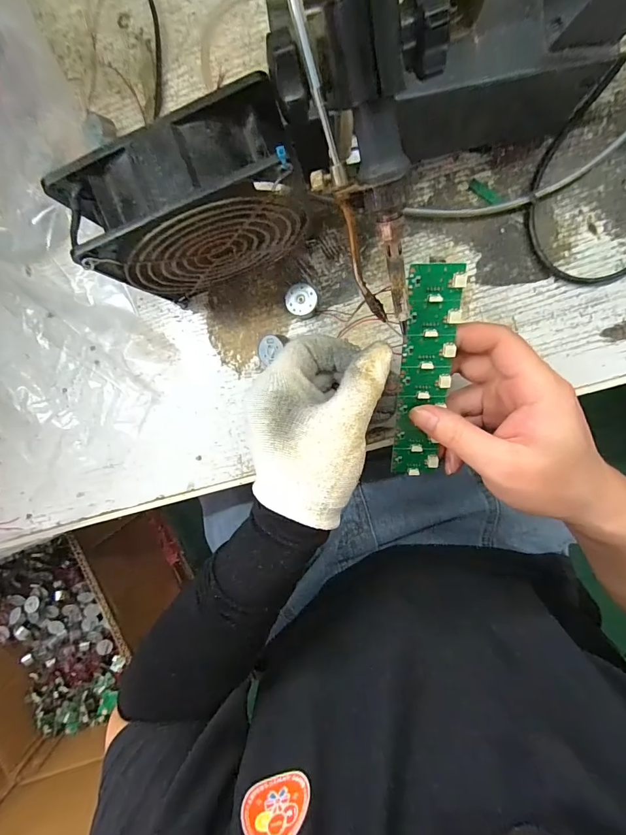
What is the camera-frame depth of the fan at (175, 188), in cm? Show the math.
Edge pixels: (70, 255), (294, 151)
Physical size across the line of sight ≈ 15.0 cm
Apparent size = √((294 − 70)² + (255 − 151)²) = 247 px
Focal length ≈ 390 px
Depth = focal length × physical size / apparent size = 390 × 15.0 / 247 = 23.7 cm
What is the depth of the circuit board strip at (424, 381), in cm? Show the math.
Edge pixels: (438, 263), (419, 475)
Physical size across the line of sight ≈ 13.3 cm
Apparent size = √((438 − 419)² + (475 − 263)²) = 213 px
Depth = focal length × physical size / apparent size = 390 × 13.3 / 213 = 24.4 cm
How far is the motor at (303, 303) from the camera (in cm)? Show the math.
Edge pixels: (301, 282), (301, 318)
Physical size across the line of sight ≈ 2.7 cm
Apparent size = 318 − 282 = 36 px
Depth = focal length × physical size / apparent size = 390 × 2.7 / 36 = 29.2 cm
